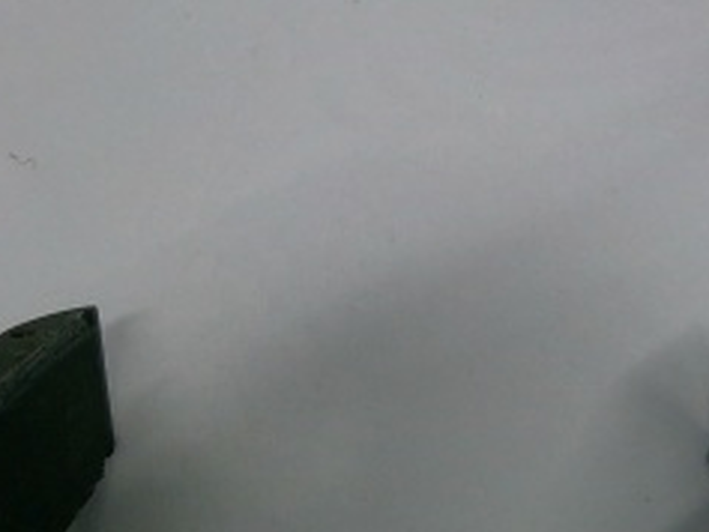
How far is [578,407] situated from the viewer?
105 mm

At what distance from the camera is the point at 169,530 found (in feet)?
0.319

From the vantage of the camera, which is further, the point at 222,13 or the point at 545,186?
the point at 222,13

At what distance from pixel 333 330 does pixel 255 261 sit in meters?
0.020

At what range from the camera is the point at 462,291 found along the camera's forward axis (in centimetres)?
11.4

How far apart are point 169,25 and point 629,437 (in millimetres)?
126

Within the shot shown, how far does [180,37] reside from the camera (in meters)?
0.144

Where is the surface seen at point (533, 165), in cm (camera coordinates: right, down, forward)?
(3.5, -1.9, 12.6)

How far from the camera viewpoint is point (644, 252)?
117 millimetres

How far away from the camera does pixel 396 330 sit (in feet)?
0.365

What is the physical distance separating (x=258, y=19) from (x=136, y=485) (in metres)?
0.101

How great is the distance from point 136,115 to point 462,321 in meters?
0.079

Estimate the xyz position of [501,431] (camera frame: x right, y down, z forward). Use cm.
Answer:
(2.3, 2.7, 10.3)

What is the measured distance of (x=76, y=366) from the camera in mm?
79

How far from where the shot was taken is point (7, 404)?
6.5cm

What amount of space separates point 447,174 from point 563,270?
0.094ft

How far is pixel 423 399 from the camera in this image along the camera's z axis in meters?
0.106

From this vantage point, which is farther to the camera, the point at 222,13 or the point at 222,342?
the point at 222,13

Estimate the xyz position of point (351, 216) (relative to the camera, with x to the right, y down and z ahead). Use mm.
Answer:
(-1, -9, 122)

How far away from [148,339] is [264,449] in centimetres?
2.9
